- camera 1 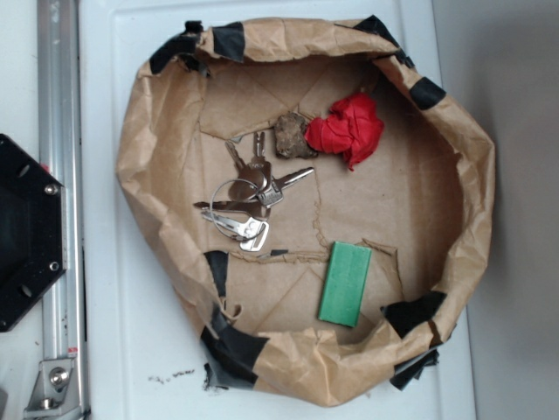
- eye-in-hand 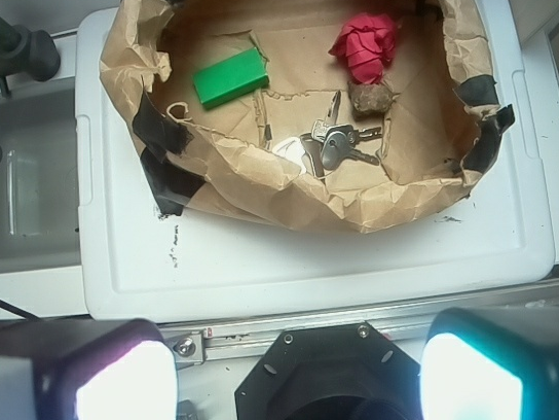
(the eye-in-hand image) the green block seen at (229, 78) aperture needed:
0.033 metres
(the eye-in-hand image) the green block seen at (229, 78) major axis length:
0.061 metres
